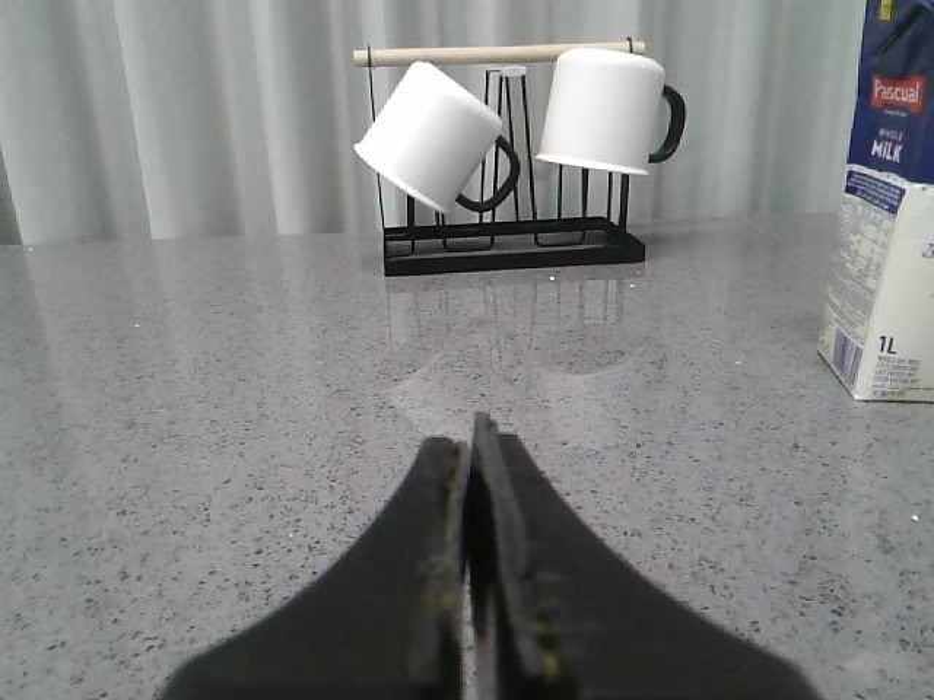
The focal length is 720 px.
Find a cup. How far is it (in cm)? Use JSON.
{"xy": [432, 131], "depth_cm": 53.3}
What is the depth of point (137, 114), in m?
0.701
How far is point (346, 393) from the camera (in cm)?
38.9
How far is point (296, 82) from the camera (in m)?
0.714
